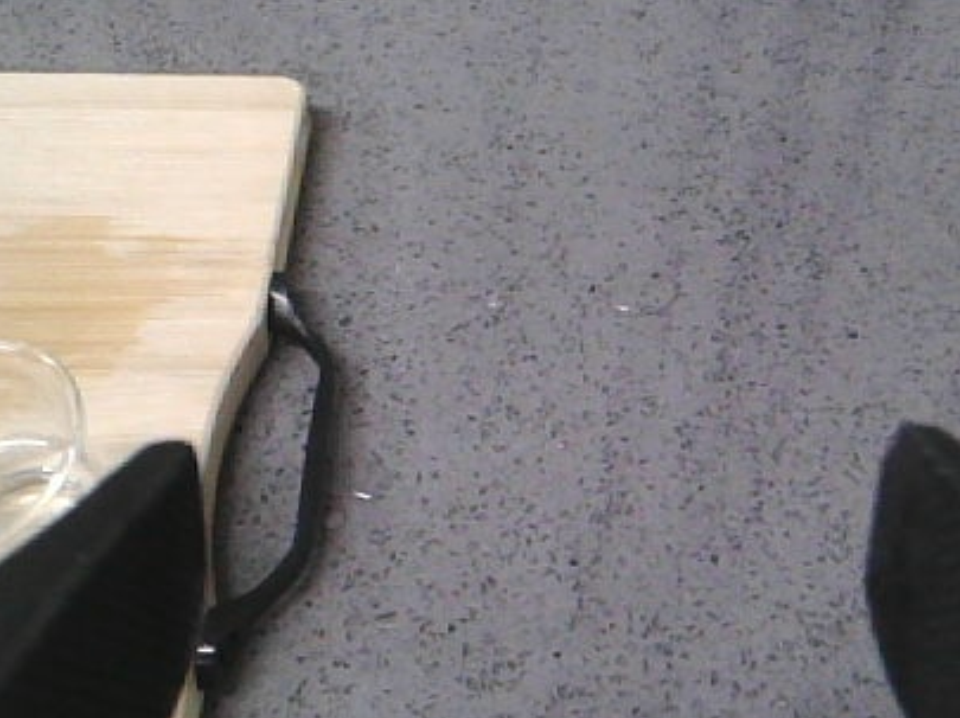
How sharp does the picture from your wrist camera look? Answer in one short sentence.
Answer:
The image is somewhat soft and grainy, but the main objects are still clear.
how far do I still have to push forward to be even with the black strap handle at (297, 465)
Report lengths in m.
Answer:
around 0.161 m
What left-right shift would put the TCP in line with the black strap handle at (297, 465)? Report lengths in m.
Answer:
0.065 m to the left
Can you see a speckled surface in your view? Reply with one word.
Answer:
Yes
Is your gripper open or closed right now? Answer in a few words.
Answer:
It is open.
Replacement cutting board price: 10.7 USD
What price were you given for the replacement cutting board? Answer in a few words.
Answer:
10.7 USD
